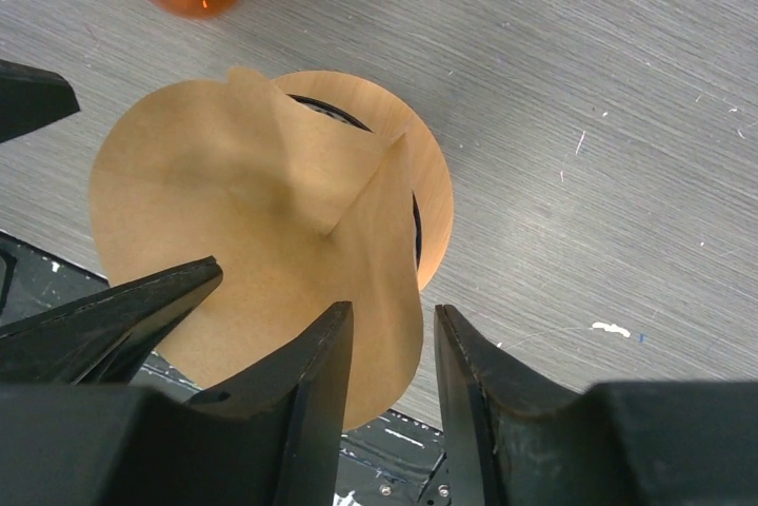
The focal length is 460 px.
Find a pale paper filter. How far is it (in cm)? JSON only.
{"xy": [236, 178], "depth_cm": 16.4}
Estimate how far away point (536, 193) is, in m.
0.341
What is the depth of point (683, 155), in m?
0.326
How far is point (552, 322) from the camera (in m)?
0.369
